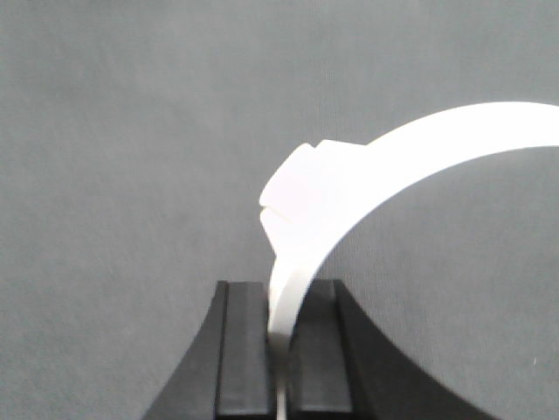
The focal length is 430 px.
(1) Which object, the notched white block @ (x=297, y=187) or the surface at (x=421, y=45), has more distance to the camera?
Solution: surface at (x=421, y=45)
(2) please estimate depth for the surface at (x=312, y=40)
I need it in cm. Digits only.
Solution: 52.1
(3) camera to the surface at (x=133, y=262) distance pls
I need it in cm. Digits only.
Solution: 37.6
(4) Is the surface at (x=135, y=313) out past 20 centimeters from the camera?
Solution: Yes.
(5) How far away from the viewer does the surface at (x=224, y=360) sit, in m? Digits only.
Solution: 0.087
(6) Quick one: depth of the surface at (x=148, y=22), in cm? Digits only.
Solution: 56.8
